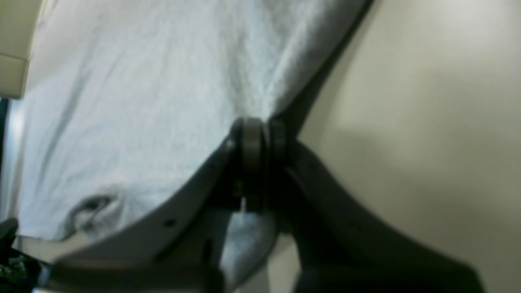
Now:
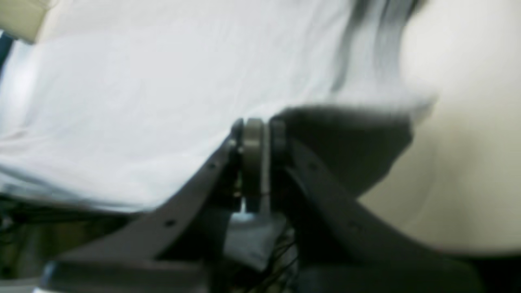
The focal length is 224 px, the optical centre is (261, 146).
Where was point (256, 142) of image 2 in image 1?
moved
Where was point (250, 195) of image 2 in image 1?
on the gripper
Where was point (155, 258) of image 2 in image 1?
on the gripper
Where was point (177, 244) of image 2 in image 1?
on the gripper
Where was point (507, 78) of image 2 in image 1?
out of view
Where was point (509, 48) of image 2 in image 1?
out of view
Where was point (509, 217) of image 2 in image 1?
out of view
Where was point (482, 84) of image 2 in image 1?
out of view
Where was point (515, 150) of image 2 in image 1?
out of view
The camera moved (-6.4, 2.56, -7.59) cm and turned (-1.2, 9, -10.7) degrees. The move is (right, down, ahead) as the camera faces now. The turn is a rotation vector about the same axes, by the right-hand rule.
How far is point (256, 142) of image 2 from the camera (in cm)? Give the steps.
In image 1: it moved, so can't triangulate
Estimated depth ≈ 9.2 cm
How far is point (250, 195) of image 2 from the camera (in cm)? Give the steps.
In image 1: it moves with the camera, so can't triangulate
Estimated depth ≈ 9.6 cm
